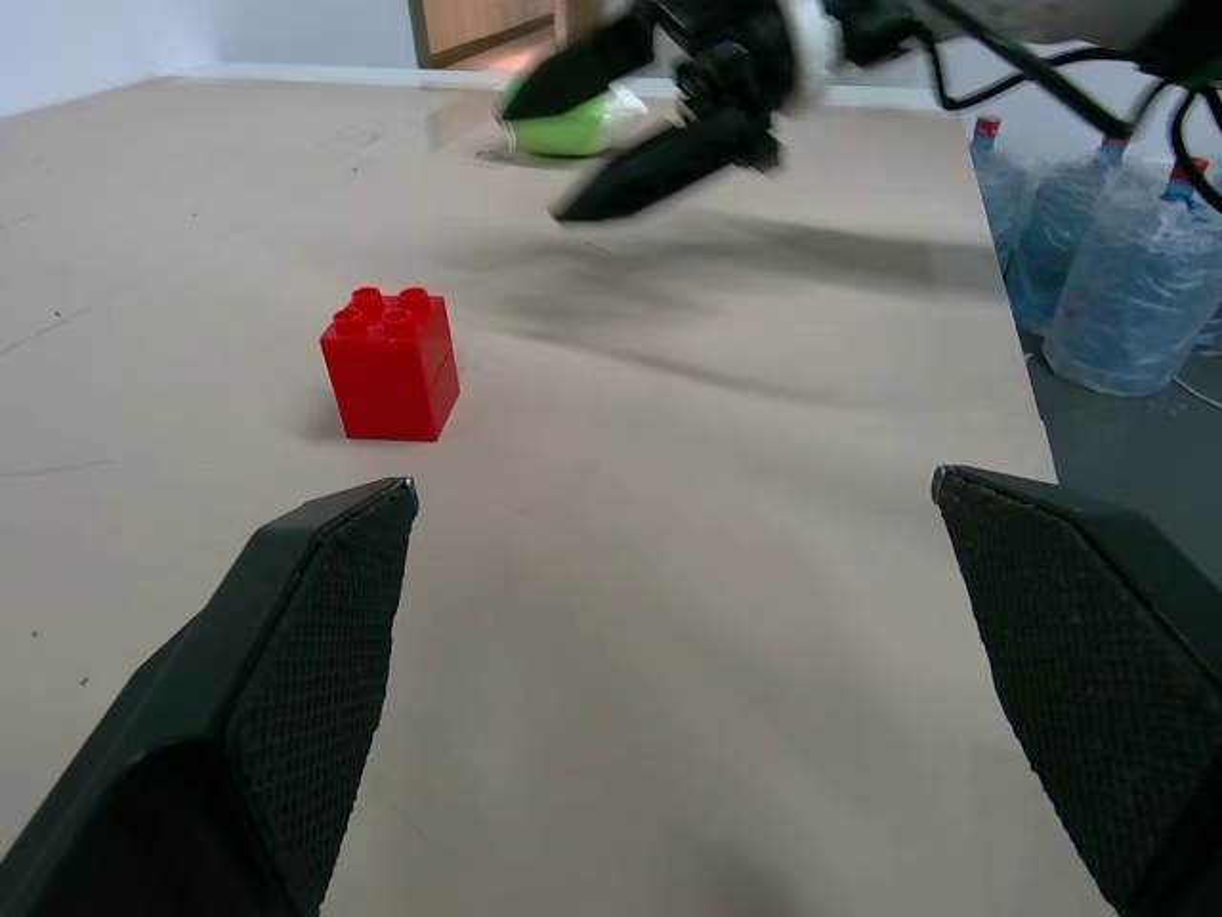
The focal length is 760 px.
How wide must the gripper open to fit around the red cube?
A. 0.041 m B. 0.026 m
A. 0.041 m

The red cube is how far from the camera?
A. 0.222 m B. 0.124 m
A. 0.222 m

